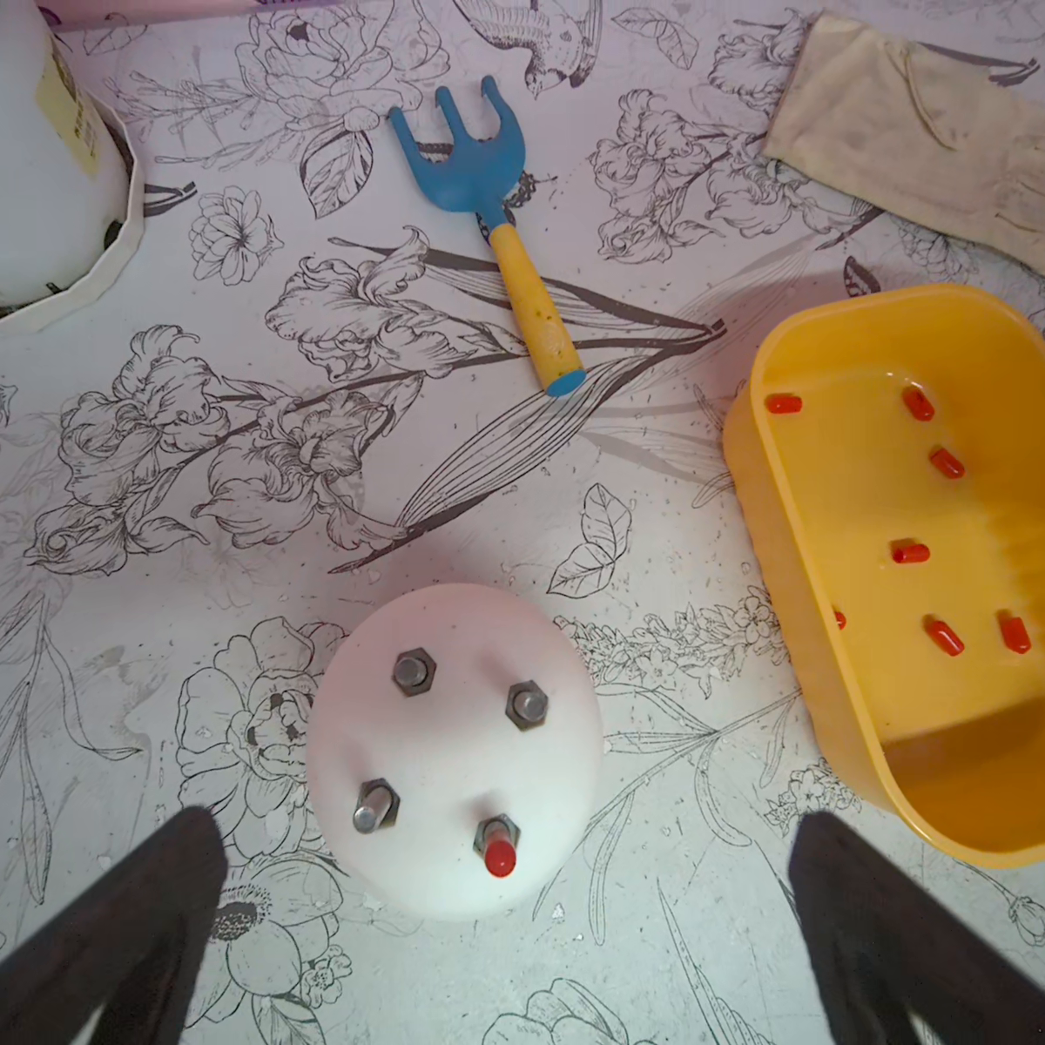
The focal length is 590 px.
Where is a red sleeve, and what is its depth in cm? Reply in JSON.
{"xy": [498, 855], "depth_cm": 16.6}
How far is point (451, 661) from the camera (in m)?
0.198
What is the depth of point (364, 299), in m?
0.356
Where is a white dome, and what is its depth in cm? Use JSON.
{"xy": [454, 751], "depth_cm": 18.6}
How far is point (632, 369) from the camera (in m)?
0.355
